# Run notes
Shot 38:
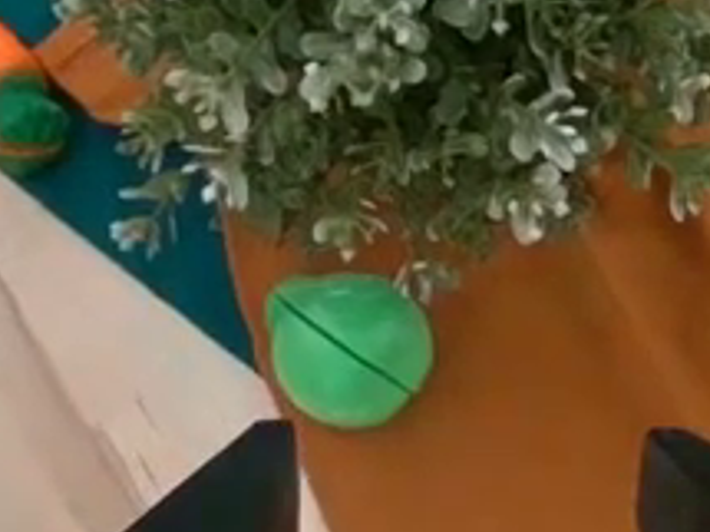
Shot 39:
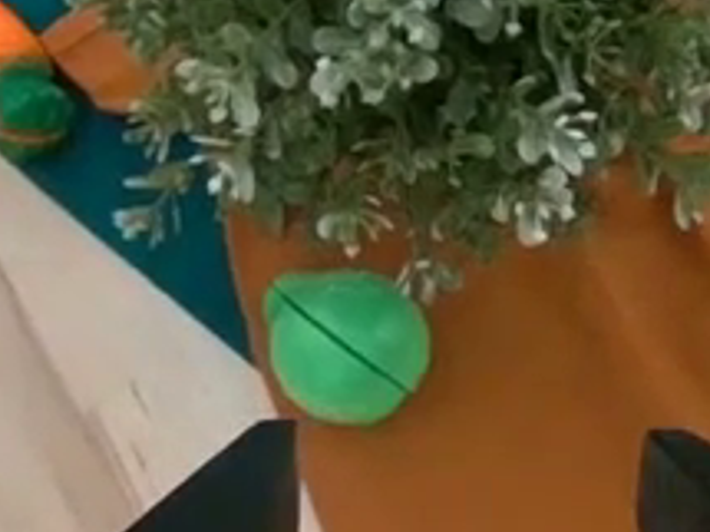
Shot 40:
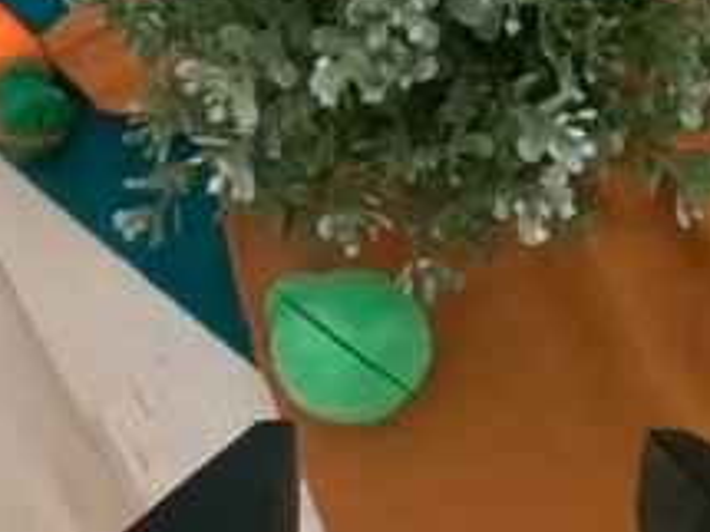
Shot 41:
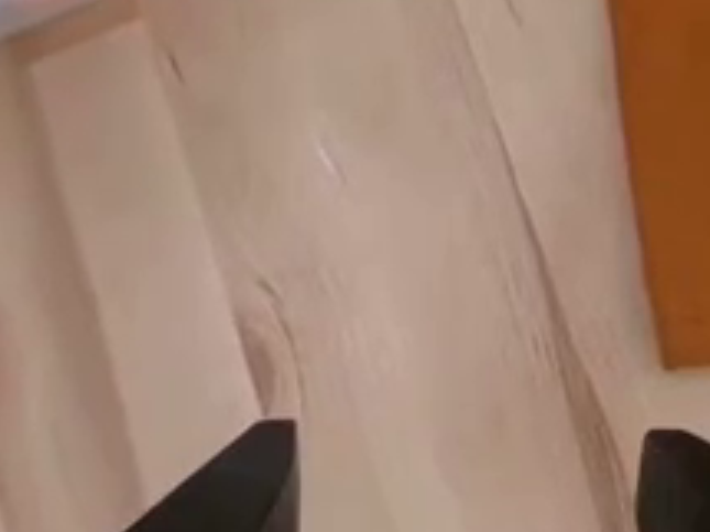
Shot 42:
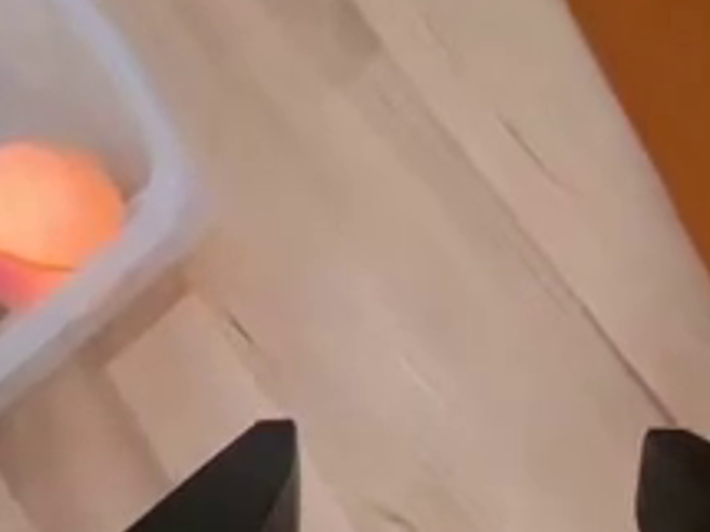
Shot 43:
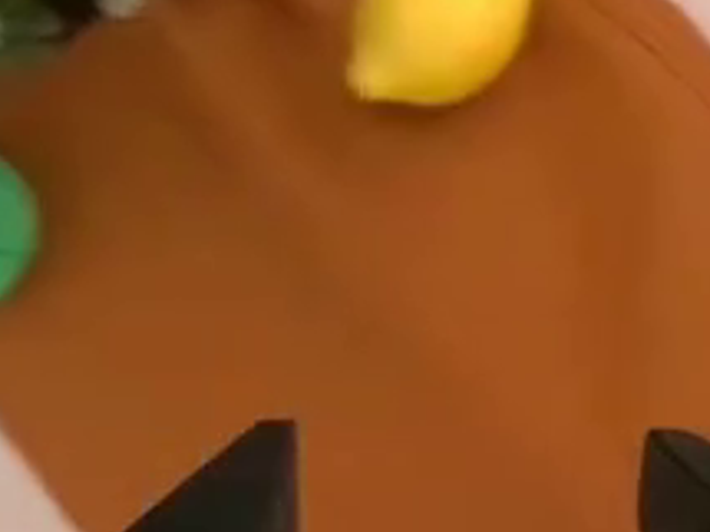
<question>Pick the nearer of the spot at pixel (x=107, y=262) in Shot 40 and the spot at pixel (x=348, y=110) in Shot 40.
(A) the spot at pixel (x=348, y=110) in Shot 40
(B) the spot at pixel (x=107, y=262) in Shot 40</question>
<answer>A</answer>
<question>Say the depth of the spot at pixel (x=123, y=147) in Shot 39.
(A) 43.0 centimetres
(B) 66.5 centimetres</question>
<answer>A</answer>
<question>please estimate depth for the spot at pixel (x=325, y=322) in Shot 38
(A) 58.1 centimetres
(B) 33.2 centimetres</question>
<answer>B</answer>
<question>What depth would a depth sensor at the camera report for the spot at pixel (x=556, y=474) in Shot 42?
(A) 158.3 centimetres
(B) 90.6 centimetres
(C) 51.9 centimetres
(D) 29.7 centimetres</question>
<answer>D</answer>
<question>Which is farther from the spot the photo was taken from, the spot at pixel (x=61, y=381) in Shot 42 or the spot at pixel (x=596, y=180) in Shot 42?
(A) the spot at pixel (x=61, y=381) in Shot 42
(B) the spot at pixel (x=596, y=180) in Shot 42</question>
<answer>A</answer>
